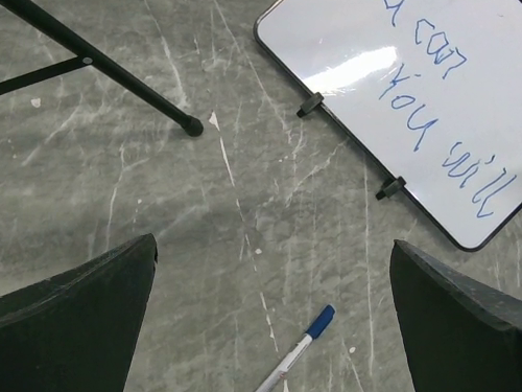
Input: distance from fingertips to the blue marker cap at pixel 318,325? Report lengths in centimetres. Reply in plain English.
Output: Distance is 28.7 cm.
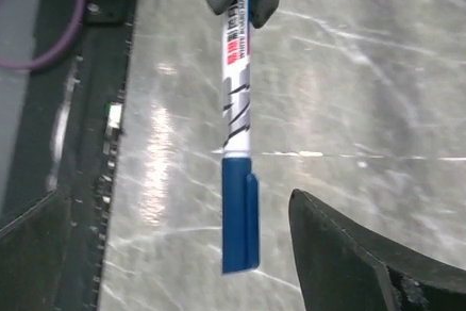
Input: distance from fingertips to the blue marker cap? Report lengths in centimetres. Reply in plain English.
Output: Distance is 2.4 cm.
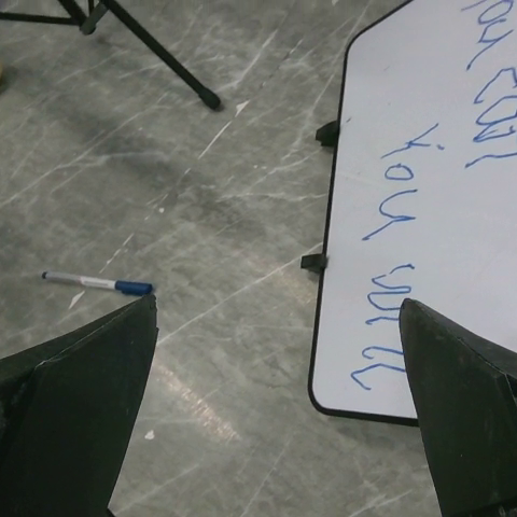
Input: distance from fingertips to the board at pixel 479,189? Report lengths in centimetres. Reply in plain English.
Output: Distance is 22.5 cm.
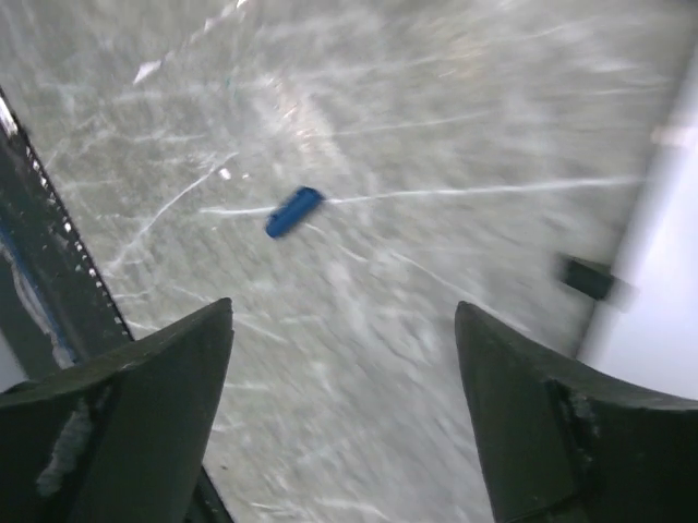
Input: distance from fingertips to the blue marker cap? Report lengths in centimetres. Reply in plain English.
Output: Distance is 13.2 cm.
